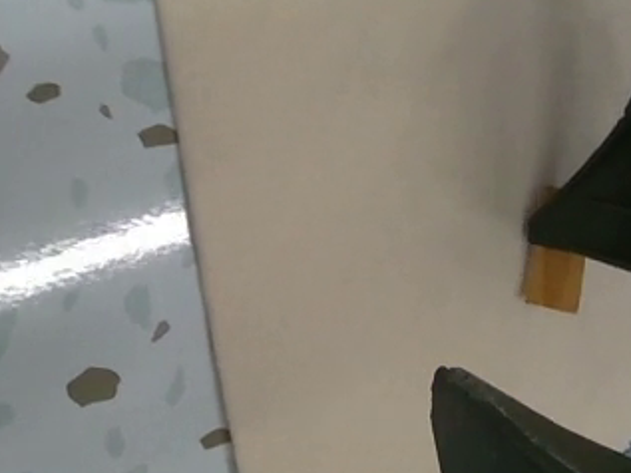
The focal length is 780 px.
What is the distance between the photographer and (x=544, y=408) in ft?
1.34

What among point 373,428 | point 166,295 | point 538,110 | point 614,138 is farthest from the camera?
point 538,110

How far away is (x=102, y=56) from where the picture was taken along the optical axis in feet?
0.80

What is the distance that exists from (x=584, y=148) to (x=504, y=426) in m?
0.30

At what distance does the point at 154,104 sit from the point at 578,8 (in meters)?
0.21

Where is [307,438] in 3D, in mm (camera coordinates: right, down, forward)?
(-4, 83, 320)

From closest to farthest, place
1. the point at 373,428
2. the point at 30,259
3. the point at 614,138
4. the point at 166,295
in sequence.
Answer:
the point at 30,259 → the point at 166,295 → the point at 614,138 → the point at 373,428

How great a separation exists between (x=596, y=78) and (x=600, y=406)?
0.18m

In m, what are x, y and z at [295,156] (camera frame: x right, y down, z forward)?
(-0.008, -0.030, 0.292)

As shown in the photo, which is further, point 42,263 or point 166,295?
point 166,295

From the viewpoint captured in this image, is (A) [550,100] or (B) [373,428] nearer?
(B) [373,428]

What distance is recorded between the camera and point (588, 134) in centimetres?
38.8

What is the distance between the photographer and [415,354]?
1.139 ft

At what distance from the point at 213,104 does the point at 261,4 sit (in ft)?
0.13

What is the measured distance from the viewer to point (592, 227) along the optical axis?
33.5 cm

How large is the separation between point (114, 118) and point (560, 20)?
217 mm

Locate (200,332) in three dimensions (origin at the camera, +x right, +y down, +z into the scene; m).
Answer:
(-0.043, 0.036, 0.284)

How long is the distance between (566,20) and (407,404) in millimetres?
188

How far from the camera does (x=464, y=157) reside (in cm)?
34.3

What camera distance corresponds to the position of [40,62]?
0.23 metres

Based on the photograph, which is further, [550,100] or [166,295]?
[550,100]

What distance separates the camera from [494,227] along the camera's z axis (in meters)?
0.36

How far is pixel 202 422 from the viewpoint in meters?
0.29
